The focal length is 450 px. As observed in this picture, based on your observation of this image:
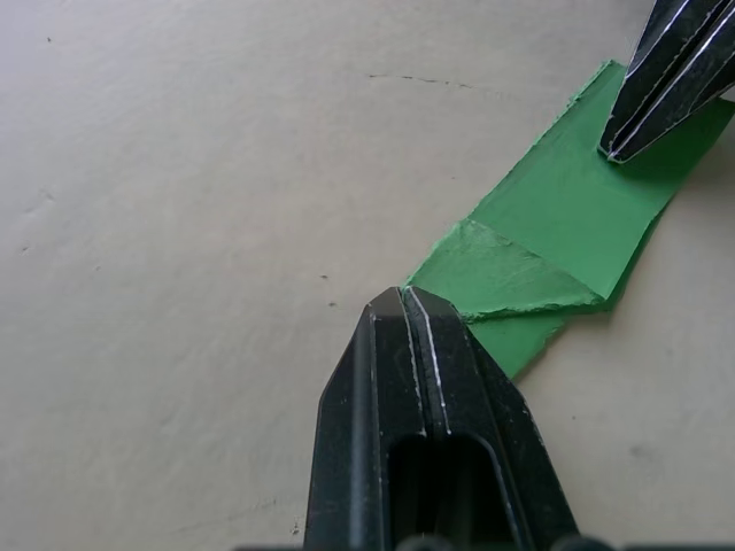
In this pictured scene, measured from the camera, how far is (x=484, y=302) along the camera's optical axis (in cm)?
10.5

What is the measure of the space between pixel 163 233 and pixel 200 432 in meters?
0.050

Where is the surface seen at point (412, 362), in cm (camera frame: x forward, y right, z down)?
(6.8, 0.7, 1.3)

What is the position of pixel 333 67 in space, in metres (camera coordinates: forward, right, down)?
(0.138, -0.010, -0.063)

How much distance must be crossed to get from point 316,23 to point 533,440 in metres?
0.140

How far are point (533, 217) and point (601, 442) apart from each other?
57 millimetres

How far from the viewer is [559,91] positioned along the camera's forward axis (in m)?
0.138

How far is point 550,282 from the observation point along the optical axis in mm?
109

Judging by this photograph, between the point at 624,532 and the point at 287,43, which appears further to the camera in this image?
the point at 287,43

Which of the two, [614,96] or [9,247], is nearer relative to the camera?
[9,247]

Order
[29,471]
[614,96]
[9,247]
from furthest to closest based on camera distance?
[614,96], [9,247], [29,471]

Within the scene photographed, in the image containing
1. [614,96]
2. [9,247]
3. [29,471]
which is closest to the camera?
[29,471]

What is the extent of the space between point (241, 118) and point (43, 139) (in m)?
0.056

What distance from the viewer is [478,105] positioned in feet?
0.440

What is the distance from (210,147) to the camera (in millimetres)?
125

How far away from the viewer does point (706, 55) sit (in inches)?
4.20

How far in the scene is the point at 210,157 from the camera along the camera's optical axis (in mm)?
123

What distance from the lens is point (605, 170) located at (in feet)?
0.411

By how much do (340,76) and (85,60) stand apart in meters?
0.079

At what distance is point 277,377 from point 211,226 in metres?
0.043

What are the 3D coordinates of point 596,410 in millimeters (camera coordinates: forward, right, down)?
(103, 53, 31)

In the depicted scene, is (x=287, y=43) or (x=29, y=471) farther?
(x=287, y=43)

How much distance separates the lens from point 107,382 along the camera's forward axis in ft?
0.324
